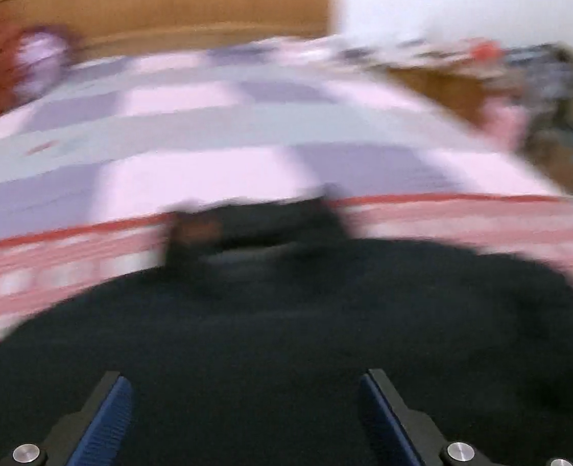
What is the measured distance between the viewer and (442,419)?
6.35 inches

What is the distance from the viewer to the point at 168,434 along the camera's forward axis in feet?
0.47

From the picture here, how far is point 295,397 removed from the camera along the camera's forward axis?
170 millimetres

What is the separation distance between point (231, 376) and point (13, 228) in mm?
336

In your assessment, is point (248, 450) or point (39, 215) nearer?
point (248, 450)

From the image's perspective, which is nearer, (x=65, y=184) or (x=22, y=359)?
(x=22, y=359)

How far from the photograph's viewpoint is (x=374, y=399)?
9.4 cm

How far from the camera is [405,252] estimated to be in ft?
0.91

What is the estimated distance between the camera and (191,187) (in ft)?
1.24

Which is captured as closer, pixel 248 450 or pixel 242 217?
pixel 248 450

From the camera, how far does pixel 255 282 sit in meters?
0.25

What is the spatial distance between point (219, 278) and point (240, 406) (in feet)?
0.35

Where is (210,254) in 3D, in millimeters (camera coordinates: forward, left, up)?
(261, 63, -18)

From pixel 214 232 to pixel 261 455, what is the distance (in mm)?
191

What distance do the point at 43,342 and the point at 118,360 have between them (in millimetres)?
68

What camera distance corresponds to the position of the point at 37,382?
0.491 ft

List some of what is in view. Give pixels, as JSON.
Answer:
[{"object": "coat", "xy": [299, 361]}]

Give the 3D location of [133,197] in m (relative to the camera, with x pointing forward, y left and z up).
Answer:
(0.359, 0.182, 0.046)
